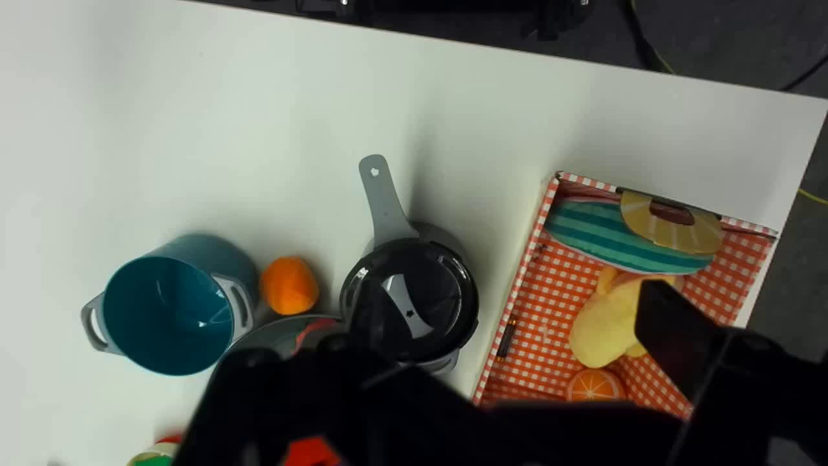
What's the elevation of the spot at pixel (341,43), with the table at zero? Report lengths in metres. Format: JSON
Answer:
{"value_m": 0.000}
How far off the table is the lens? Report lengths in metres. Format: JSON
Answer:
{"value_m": 0.447}
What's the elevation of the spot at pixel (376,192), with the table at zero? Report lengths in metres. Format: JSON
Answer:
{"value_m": 0.072}
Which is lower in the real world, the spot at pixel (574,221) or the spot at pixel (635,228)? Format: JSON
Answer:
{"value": "spot at pixel (574,221)"}
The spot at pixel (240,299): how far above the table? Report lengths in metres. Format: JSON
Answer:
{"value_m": 0.080}
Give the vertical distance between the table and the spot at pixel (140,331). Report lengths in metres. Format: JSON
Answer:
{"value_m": 0.054}
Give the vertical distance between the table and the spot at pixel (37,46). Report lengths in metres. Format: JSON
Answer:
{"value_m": 0.000}
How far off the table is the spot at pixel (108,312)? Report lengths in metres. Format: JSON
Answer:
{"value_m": 0.077}
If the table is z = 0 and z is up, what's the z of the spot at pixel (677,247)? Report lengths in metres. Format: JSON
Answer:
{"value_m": 0.124}
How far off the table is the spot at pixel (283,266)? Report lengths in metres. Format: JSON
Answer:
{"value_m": 0.030}
